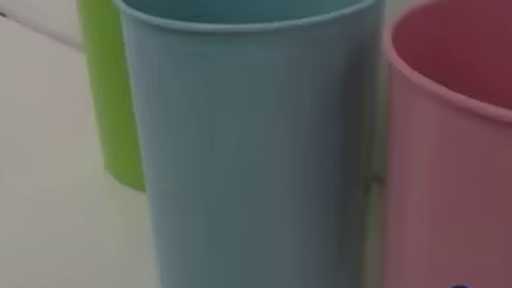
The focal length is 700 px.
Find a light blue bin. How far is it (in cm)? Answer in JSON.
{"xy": [255, 103], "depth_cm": 37.2}
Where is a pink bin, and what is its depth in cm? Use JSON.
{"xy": [502, 135], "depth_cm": 25.7}
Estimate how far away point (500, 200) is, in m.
0.27
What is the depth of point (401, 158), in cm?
31.6
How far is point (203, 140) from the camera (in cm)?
39.4
